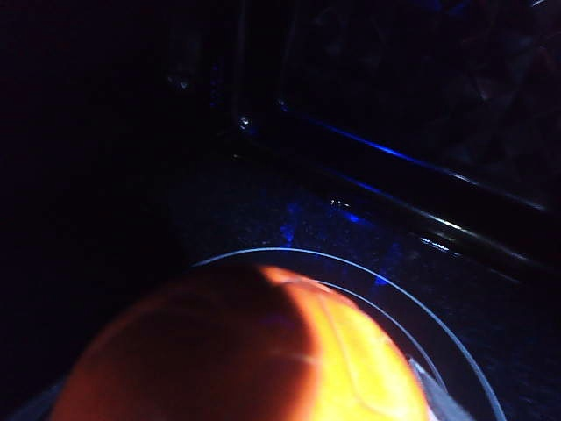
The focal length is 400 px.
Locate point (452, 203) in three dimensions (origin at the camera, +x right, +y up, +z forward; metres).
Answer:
(0.110, 0.004, 0.262)

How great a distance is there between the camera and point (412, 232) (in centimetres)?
24.9

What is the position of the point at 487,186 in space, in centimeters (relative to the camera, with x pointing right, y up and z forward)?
(13.7, 1.5, 27.1)

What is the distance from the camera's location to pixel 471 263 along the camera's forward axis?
0.239 meters

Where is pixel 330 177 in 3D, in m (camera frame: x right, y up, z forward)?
(0.031, 0.022, 0.272)

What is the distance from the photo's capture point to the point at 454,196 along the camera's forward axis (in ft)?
0.872

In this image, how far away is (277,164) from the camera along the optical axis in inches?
11.17

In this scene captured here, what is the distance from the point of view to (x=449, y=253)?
0.241 metres

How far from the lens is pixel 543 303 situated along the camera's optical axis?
22.1cm

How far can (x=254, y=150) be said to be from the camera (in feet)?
0.961

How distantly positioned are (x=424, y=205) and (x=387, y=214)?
0.084ft

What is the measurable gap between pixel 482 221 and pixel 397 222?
0.054 meters

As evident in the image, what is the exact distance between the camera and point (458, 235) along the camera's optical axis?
24.7cm

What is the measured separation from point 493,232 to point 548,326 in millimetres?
61

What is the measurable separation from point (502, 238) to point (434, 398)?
0.624ft

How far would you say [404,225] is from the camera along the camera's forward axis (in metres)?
0.251
